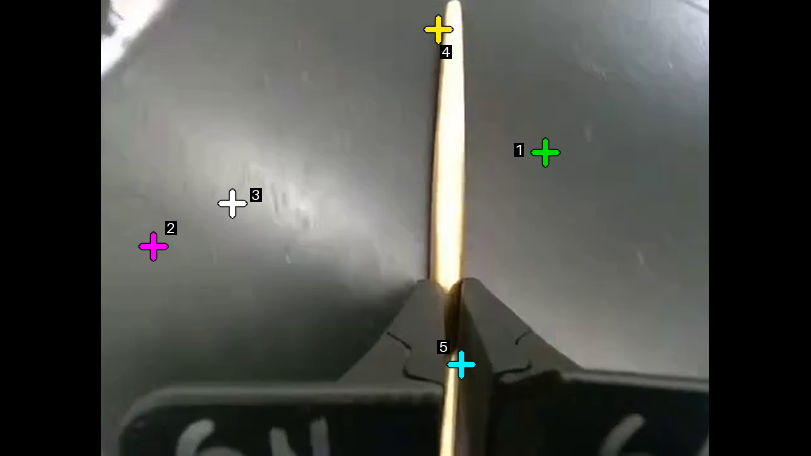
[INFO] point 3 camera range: 10.4 centimetres
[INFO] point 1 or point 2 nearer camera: point 2
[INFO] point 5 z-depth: 8.8 centimetres
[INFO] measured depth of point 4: 12.3 centimetres
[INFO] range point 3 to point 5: 6.8 centimetres
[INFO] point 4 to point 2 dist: 9.9 centimetres
